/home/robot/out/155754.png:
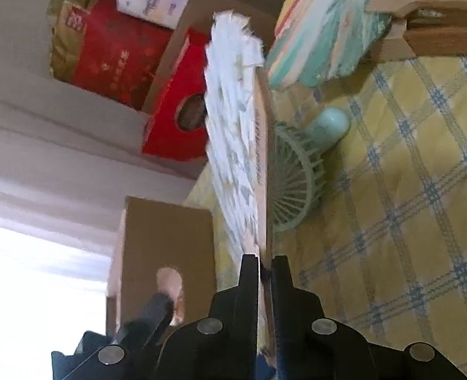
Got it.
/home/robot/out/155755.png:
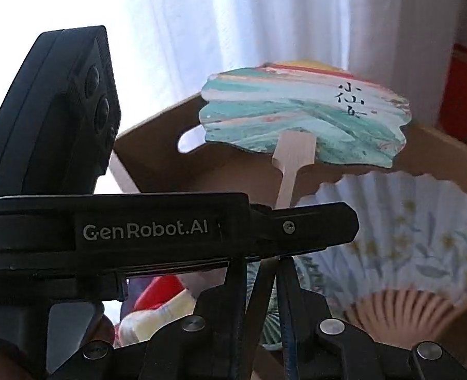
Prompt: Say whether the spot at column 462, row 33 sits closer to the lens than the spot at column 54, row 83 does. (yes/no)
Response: no

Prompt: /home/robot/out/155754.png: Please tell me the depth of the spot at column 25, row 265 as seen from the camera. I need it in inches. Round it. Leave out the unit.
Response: 21

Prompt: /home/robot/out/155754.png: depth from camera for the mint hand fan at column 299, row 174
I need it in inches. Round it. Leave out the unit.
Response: 8

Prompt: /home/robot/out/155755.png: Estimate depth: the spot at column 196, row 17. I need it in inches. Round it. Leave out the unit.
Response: 13

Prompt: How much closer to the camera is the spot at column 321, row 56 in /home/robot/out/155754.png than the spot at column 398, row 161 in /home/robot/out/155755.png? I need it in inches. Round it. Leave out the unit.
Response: 3

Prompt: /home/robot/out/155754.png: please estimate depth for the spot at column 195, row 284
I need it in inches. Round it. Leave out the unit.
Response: 14

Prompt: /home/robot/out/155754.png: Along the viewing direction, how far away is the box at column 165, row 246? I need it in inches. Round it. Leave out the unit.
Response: 14

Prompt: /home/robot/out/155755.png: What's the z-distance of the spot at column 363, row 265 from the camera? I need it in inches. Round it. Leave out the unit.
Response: 9

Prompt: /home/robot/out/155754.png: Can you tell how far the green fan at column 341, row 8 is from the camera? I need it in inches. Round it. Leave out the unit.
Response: 9

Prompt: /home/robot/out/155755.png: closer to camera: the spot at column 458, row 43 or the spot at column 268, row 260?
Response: spot at column 268, row 260

